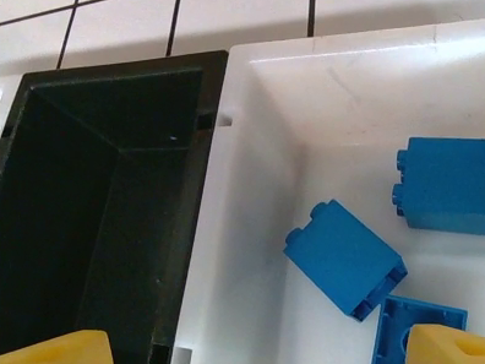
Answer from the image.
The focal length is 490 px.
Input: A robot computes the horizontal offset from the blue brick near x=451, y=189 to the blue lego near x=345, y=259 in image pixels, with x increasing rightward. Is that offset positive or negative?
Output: negative
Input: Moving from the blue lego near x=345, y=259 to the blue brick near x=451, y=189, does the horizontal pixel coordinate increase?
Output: yes
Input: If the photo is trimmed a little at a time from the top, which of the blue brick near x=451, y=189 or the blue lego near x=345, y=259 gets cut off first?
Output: the blue brick
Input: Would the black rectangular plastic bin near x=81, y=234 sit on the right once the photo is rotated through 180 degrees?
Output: yes
